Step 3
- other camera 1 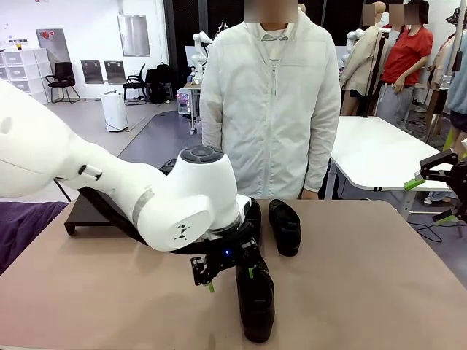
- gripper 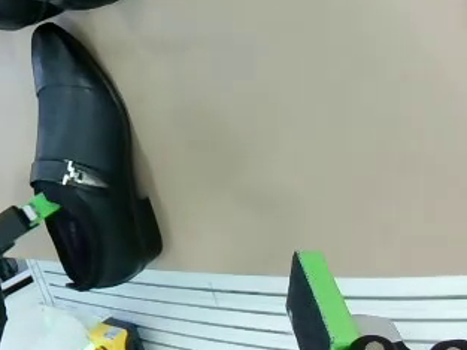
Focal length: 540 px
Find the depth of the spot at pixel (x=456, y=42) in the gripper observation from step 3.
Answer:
32.2 cm
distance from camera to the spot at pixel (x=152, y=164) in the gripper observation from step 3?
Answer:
52.9 cm
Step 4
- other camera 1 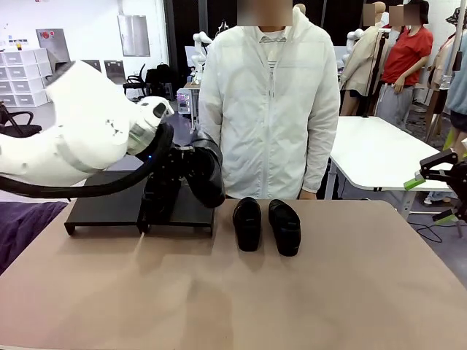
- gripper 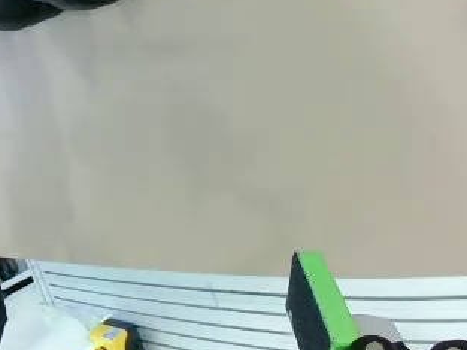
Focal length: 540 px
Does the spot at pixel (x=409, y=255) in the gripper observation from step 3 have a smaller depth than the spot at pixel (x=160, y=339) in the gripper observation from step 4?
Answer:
yes
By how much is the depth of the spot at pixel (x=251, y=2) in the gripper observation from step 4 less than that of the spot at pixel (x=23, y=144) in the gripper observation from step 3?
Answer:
26.5 cm
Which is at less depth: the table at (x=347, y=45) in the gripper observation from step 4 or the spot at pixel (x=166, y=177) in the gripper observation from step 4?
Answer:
the table at (x=347, y=45) in the gripper observation from step 4
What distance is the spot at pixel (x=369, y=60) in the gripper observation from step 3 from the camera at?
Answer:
36.2 cm
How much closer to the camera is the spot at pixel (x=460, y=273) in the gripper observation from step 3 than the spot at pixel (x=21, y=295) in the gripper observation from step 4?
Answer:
85.4 cm
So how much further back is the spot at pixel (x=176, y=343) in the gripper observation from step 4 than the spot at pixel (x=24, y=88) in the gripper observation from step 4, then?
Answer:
25.8 cm
